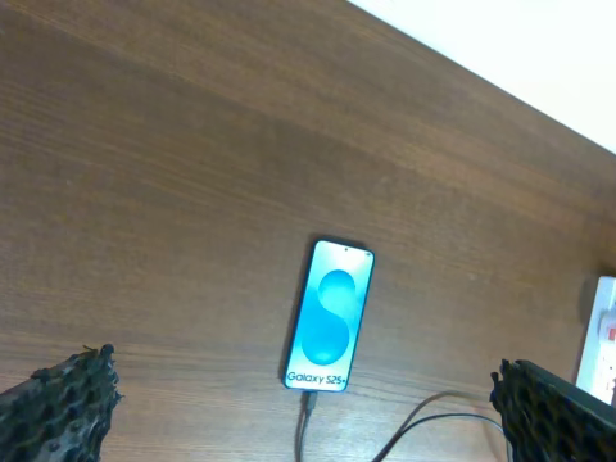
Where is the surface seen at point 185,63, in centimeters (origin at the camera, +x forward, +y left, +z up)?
(38.5, 11.3, 15.4)

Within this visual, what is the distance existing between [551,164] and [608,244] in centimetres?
18.6

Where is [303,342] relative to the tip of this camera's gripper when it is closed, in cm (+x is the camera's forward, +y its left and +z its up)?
(33.7, 0.5, -8.1)

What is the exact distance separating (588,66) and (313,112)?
31.2 cm

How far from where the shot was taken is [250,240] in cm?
41.5

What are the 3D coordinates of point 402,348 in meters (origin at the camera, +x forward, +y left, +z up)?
(0.494, -0.112, -0.140)

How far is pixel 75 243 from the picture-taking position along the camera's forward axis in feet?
1.159

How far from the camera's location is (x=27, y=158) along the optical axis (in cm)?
33.8

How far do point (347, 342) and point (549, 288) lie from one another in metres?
0.346

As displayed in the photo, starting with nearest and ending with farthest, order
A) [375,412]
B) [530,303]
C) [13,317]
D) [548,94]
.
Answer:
[13,317], [375,412], [548,94], [530,303]

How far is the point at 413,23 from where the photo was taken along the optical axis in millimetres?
460

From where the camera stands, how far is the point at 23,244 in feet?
1.110

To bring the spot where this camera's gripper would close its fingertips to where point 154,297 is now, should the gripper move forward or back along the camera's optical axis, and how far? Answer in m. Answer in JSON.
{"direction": "forward", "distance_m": 0.285}

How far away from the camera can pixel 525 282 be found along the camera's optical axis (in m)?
0.577

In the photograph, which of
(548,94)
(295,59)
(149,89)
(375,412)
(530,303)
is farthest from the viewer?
(530,303)

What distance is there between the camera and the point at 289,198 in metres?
0.431

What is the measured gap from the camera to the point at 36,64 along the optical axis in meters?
0.338

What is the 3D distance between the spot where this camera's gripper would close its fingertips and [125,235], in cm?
31.9

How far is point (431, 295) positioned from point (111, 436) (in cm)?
37.0

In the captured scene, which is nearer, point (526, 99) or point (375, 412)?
point (375, 412)

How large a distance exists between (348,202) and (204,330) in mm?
200

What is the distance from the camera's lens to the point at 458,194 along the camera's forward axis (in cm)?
52.2

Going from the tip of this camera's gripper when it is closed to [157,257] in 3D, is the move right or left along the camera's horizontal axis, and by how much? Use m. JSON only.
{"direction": "left", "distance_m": 0.137}

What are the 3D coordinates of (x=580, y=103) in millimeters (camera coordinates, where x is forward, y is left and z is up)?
(534, -356, 167)

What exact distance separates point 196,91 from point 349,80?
0.166m

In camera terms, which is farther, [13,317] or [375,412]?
[375,412]

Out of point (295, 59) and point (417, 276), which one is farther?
point (417, 276)
